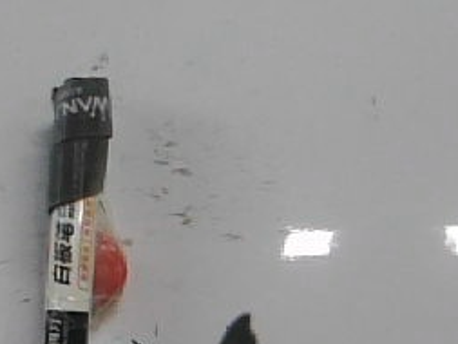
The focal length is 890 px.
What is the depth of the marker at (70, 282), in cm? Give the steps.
True size ≈ 1.6 cm
Endpoints: (45, 281), (94, 283)
Size in pixels = √((94 − 45)² + (283 − 281)²) = 49 px
Distance = focal length × true size ÷ size in pixels = 890 × 1.6 ÷ 49 = 29.1 cm
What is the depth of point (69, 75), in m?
0.329
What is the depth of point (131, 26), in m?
0.331
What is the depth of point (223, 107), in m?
0.328
